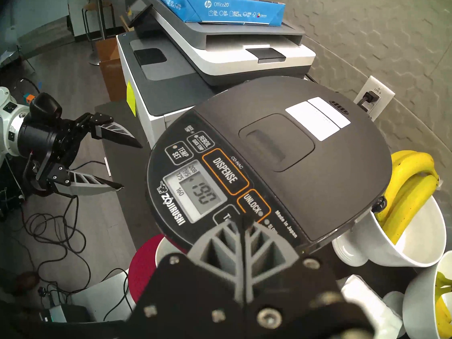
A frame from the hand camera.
Give me the depth of the DISPENSE button.
[a] 12 inches
[b] 24 inches
[c] 6 inches

c

Is the breadth of the DISPENSE button smaller than 1.5 inches?
[a] Yes
[b] No

a

